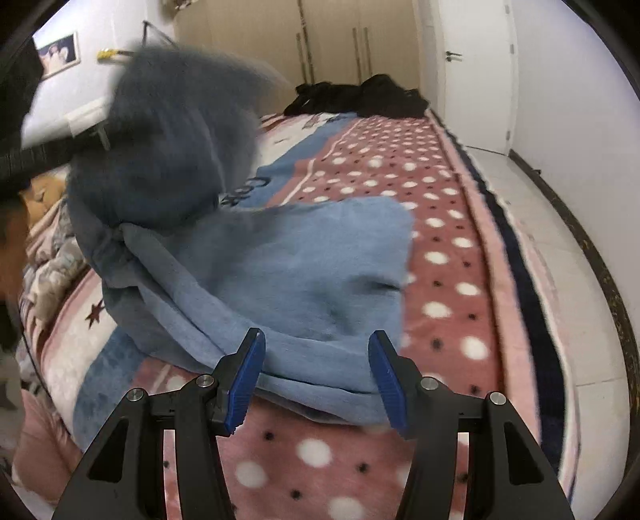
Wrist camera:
Estimate the distance that separates the spot at pixel (335, 395) and the pink polka-dot blanket @ (440, 240). Tell me briefly.
=> ~18.9 centimeters
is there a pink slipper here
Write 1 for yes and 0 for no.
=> 0
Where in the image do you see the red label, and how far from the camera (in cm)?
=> I'd need a view that shows the red label, and this one doesn't.
